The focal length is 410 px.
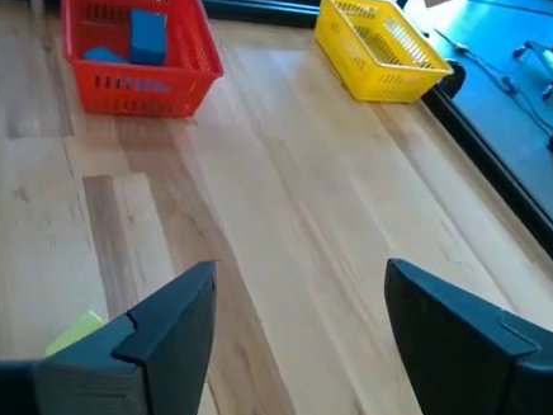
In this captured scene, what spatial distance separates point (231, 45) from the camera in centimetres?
45.6

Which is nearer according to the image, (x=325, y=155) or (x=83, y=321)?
(x=83, y=321)

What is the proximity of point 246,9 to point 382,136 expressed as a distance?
0.22m

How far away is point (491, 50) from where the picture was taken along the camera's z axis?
10.540 feet

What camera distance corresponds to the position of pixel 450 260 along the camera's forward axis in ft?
1.19

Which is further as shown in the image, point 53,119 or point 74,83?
point 74,83

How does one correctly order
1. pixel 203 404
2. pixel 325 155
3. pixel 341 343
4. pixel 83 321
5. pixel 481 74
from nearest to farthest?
1. pixel 83 321
2. pixel 203 404
3. pixel 341 343
4. pixel 325 155
5. pixel 481 74

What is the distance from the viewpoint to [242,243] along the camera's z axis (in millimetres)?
298

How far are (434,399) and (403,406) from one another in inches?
8.21

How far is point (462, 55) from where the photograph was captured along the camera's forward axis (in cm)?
299.9

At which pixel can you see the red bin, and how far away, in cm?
[133, 34], 35.4 cm

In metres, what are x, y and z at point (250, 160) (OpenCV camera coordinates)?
(-0.022, -0.040, 0.352)

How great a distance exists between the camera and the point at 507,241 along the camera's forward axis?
40.8 cm

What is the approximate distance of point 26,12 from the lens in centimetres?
36.9

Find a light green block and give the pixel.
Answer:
(80, 333)

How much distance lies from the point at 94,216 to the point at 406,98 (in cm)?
37.8

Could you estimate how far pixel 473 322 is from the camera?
0.232 feet

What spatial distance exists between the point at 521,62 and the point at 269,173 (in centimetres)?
367.2

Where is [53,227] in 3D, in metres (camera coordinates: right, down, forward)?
(-0.140, 0.013, 0.254)
